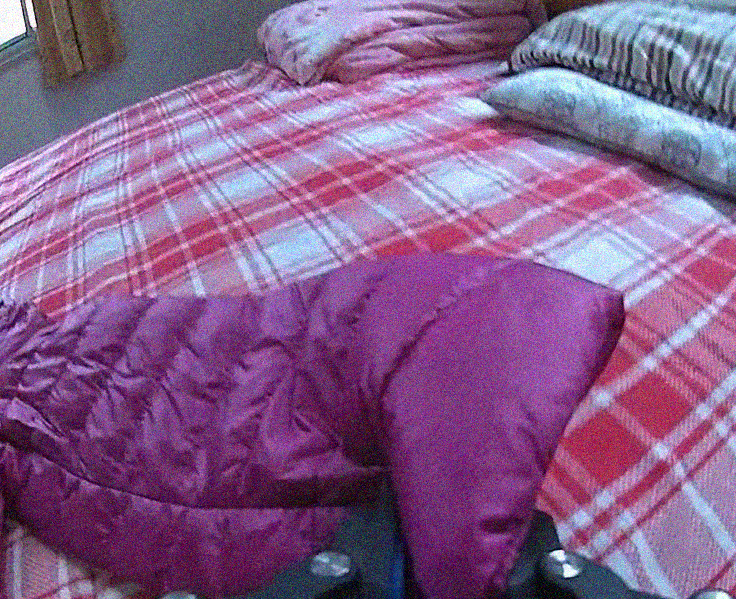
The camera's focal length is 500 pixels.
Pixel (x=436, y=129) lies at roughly 52cm from the camera.
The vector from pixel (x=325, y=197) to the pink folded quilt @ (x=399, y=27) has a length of 51cm.
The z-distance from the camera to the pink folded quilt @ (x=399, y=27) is 77cm.
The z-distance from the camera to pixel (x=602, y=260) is 29cm.
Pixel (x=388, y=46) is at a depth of 76cm.
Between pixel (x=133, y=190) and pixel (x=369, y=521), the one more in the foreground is pixel (x=369, y=521).
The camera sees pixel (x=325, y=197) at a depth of 44cm.
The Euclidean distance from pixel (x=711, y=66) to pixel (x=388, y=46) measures 53cm.
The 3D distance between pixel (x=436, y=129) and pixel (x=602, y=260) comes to 29cm.
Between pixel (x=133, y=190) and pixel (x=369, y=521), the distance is 59cm.
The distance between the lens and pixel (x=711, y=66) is 35cm.
